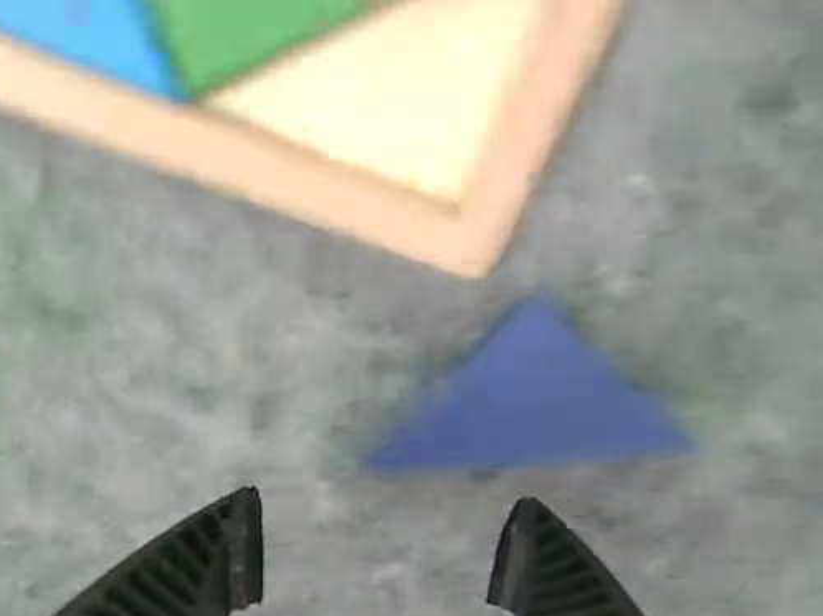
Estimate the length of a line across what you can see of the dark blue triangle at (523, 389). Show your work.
True span ≈ 3.6 cm
Edges: (516, 304), (530, 464)
Span in the image = sqrt((530 - 516)^2 + (464 - 304)^2) = 161 px
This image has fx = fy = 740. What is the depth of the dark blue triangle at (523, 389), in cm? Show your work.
Distance = focal length * true span / span in the image = 740 * 3.6 / 161 = 16.5 cm
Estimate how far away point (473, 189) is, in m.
0.135
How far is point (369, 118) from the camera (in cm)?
13.3
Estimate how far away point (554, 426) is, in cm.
15.9
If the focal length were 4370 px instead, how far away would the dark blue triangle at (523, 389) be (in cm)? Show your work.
Distance = focal length * true span / span in the image = 4370 * 3.6 / 161 = 97.7 cm
